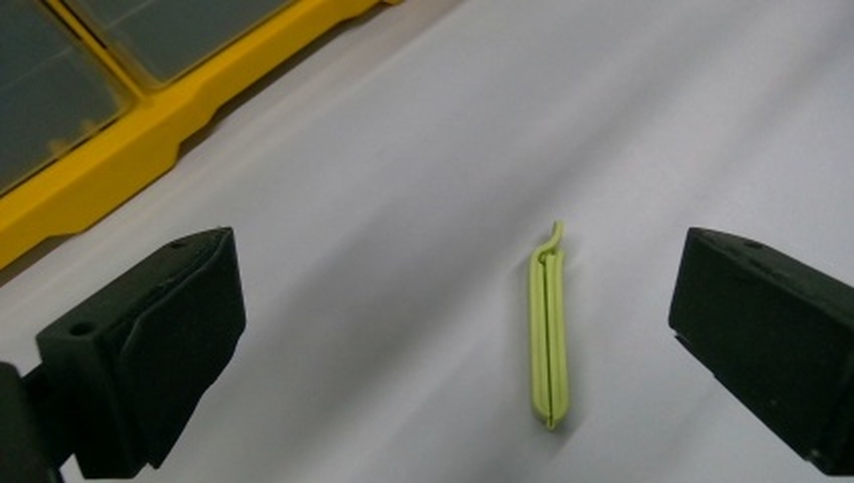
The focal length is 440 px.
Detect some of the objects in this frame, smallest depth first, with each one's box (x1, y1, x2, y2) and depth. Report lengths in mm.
1. green plastic clip: [530, 221, 570, 431], 129 mm
2. yellow organizer case: [0, 0, 399, 268], 174 mm

